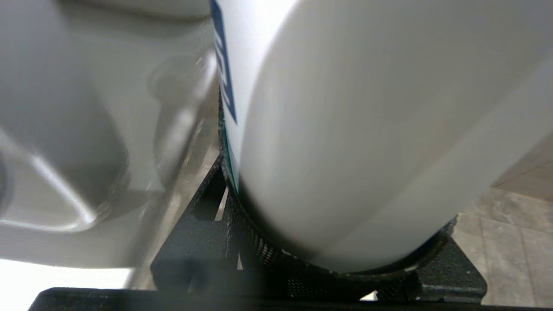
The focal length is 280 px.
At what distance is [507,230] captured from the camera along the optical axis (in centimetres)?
52.1

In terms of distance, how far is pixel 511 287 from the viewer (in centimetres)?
47.2

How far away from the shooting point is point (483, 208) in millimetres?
533

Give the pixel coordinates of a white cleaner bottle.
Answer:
[367, 130]

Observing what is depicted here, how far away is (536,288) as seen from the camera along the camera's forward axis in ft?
1.566

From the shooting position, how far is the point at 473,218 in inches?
20.49

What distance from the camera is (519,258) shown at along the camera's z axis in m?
0.499
